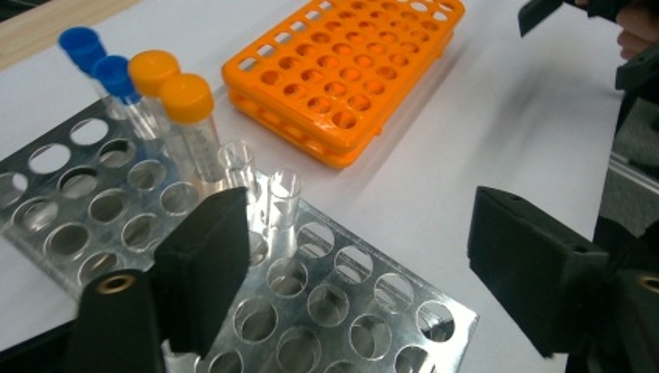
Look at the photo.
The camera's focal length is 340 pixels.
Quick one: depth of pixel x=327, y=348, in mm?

147

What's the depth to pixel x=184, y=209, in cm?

17.2

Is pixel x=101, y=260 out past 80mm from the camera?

yes

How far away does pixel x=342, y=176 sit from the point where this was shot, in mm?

282

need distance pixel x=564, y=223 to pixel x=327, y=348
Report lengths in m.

0.248

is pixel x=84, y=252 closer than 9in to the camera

yes

